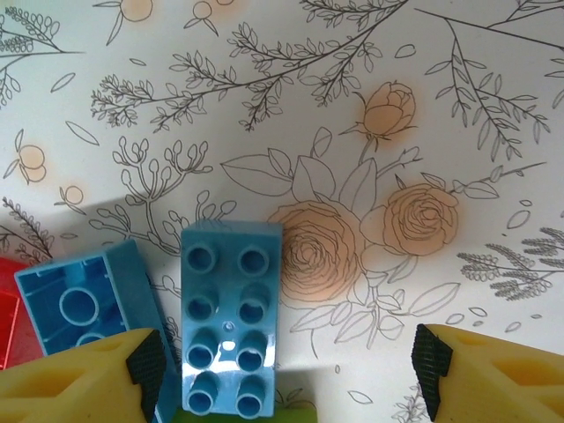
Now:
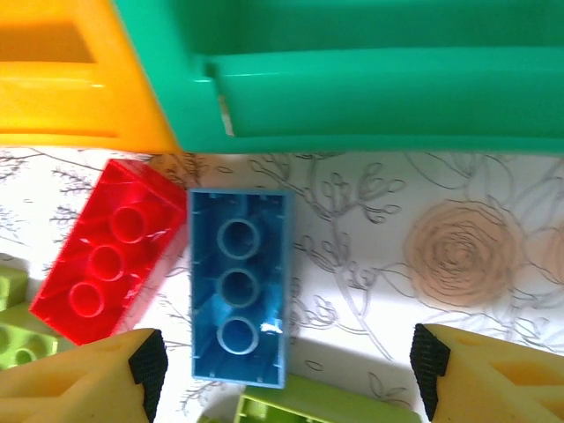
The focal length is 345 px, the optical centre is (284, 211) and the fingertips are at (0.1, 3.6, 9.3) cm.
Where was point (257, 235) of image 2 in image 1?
[94, 298]
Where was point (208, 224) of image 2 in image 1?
[50, 299]
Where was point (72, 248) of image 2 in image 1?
out of view
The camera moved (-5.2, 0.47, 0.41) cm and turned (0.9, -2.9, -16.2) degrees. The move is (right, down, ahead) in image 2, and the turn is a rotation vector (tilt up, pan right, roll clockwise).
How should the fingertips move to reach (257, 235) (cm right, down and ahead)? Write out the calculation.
Same point in image 1: (94, 298)
Lens distortion: small
Without the rotation = (94, 298) rotated by (-0.9, 2.9, 16.2) degrees = (99, 248)
Shift in x = 99 − 257 = -158 px
Pixels from centre = 99 − 284 = -185 px
Depth = (focal length × move right − pixels from centre × move ahead) ÷ shift = (345 × (-5.2) − (-185) × 0.41) ÷ (-158) = (-1794 − (-75.85)) ÷ (-158) = -1718.15 ÷ (-158) = 10.9 cm
Right of the camera = (x − centre x) × depth ÷ focal length = (257 − 284) × 10.9 ÷ 345 = -0.9 cm
Down from the camera = (y − centre y) × depth ÷ focal length = (235 − 211) × 10.9 ÷ 345 = 0.8 cm
From the fingertips = (right, down, depth) − fingertips = (-0.9, 0.8, 10.9) − (0.1, 3.6, 9.3) = (-1.0, -2.8, 1.6) cm
Would the fingertips close on that exact spot? no
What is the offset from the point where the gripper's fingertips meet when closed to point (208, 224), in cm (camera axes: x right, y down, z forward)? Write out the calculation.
Same point in image 1: (50, 299)
Lens distortion: small
Without the rotation = (50, 299) rotated by (-0.9, 2.9, 16.2) degrees = (59, 237)
Shift in x = 59 − 208 = -149 px
Pixels from centre = 59 − 284 = -225 px
Depth = (focal length × move right − pixels from centre × move ahead) ÷ shift = (345 × (-5.2) − (-225) × 0.41) ÷ (-149) = (-1794 − (-92.25)) ÷ (-149) = -1701.75 ÷ (-149) = 11.4 cm
Right of the camera = (x − centre x) × depth ÷ focal length = (208 − 284) × 11.4 ÷ 345 = -2.5 cm
Down from the camera = (y − centre y) × depth ÷ focal length = (224 − 211) × 11.4 ÷ 345 = 0.4 cm
From the fingertips = (right, down, depth) − fingertips = (-2.5, 0.4, 11.4) − (0.1, 3.6, 9.3) = (-2.6, -3.2, 2.1) cm
Would the fingertips close on that exact spot? no
